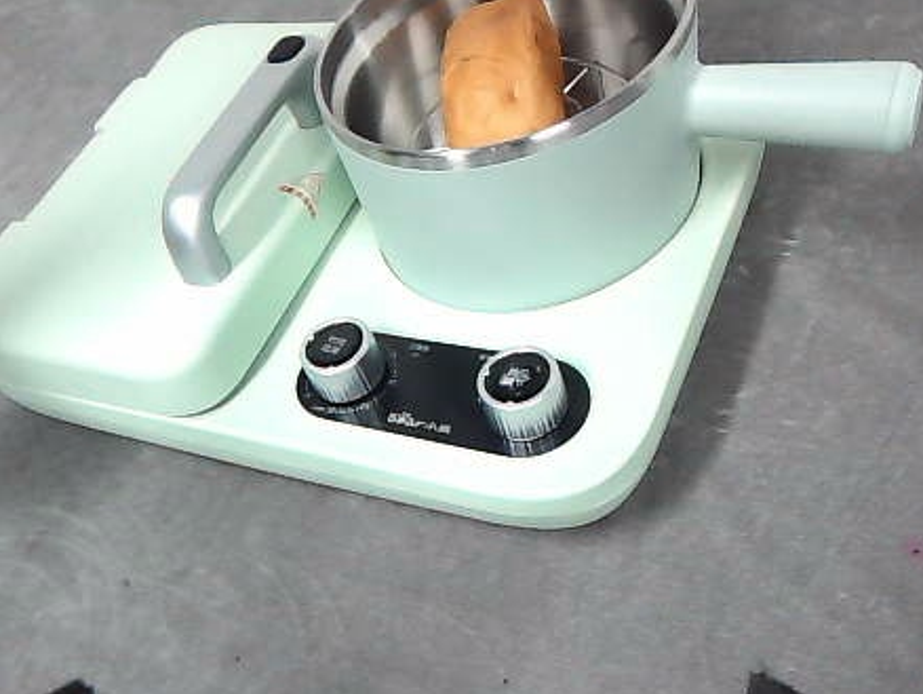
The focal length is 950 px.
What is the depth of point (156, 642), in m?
0.44
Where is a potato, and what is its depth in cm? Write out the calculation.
Location: (502, 70)
Endpoints: (441, 73), (563, 61)
Size in pixels = sqrt((563 - 441)^2 + (73 - 61)^2) = 123 px
Actual size ≈ 5.1 cm
Distance = focal length * actual size / size in pixels = 950 * 5.1 / 123 = 39.4 cm
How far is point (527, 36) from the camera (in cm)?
38.6
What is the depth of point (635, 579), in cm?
38.8
